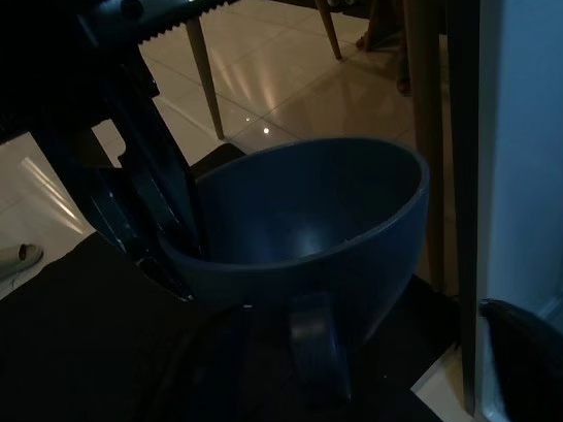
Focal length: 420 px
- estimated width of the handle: 11mm
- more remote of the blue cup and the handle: the blue cup
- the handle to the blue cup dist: 101mm
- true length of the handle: 26mm
